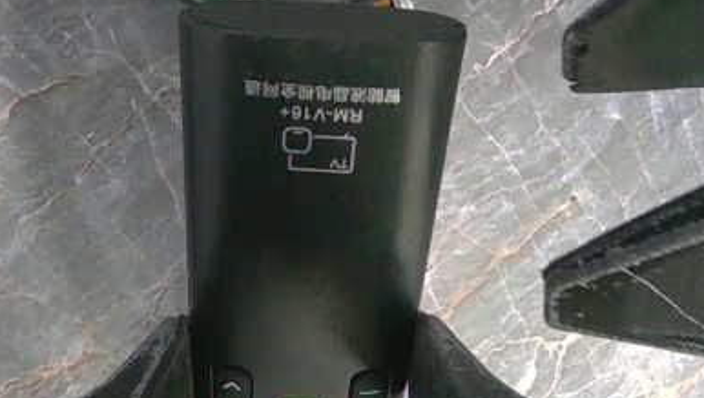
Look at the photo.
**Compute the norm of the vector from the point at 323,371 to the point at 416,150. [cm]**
Roughly 4.3 centimeters.

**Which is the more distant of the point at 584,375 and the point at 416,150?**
The point at 584,375 is the farther one.

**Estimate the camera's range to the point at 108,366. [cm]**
18.3 centimeters, roughly.

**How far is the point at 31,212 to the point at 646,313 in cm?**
About 12.4 centimeters, straight-line.

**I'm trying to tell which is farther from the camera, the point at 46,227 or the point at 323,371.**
The point at 46,227 is the more distant one.

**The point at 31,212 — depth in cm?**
Its depth is about 16.8 centimeters.

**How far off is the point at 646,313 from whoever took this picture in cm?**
The depth is 11.4 centimeters.

